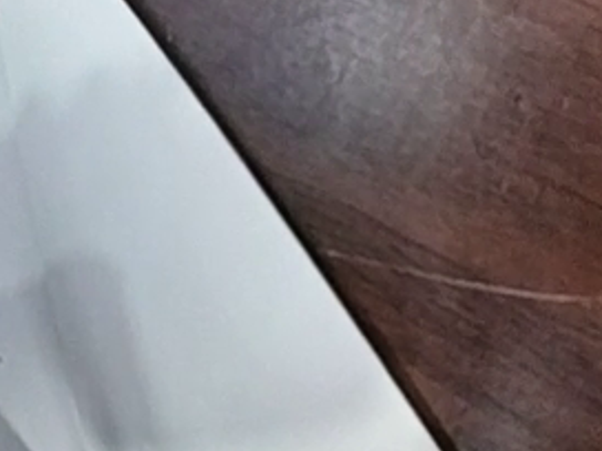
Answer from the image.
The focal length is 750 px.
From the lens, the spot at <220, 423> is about 97 millimetres away.
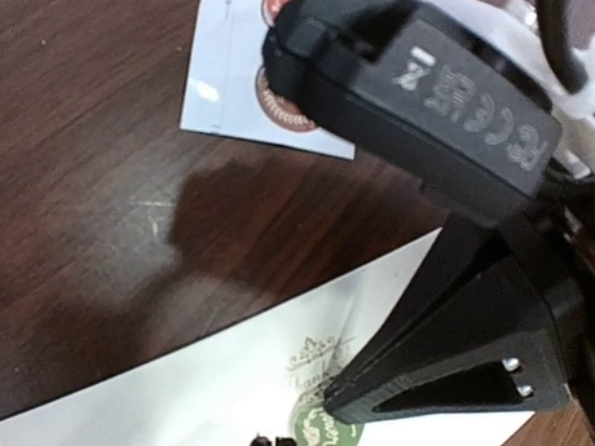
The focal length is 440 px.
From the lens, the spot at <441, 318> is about 110 millimetres away.
